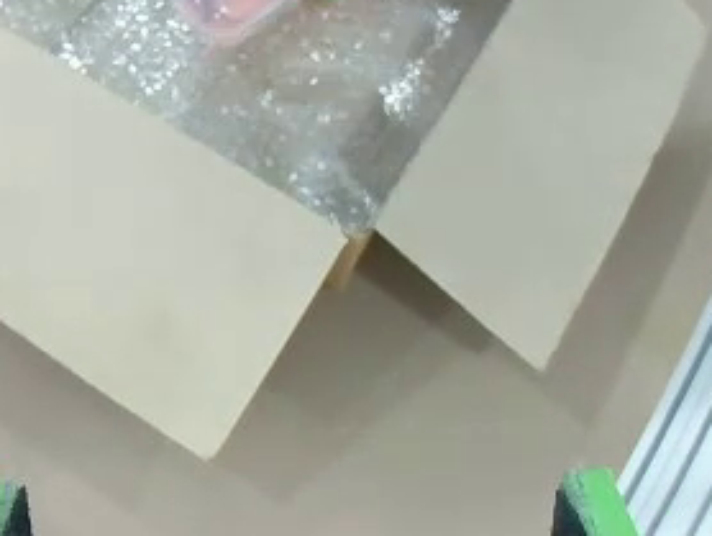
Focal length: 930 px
pixel (x=421, y=406) depth value = 51.0 centimetres
pixel (x=687, y=319) camera range = 54.0 centimetres
pixel (x=165, y=498) depth = 48.1 centimetres
z offset pixel (x=190, y=62) from pixel (x=116, y=119) = 10.8 centimetres
